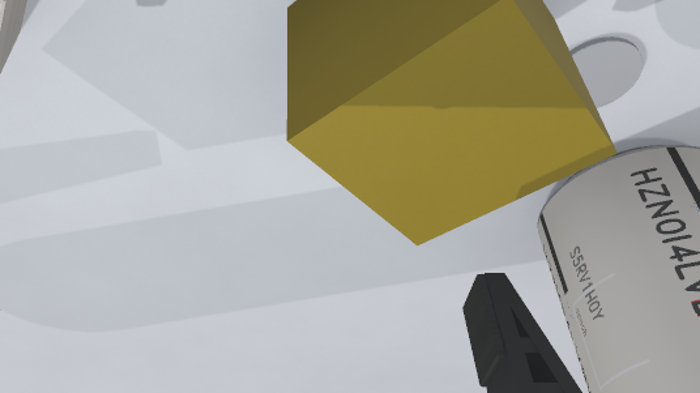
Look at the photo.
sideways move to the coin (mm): right by 88
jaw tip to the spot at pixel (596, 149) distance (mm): 72
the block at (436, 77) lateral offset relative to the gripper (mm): right by 35
